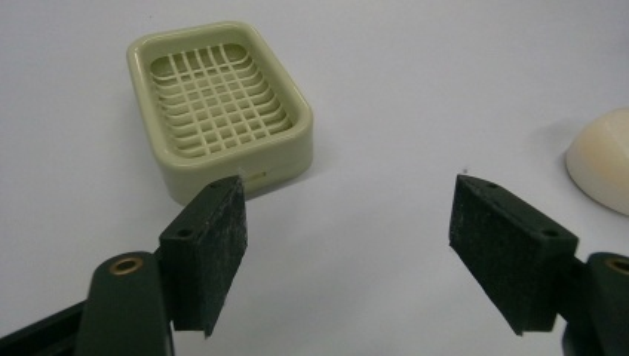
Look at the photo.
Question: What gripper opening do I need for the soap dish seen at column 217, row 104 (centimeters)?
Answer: 8.4

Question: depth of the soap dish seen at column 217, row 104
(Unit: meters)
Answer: 0.204

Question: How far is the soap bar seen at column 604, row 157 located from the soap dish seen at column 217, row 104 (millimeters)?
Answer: 230

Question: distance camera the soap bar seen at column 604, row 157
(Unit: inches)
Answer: 7.1

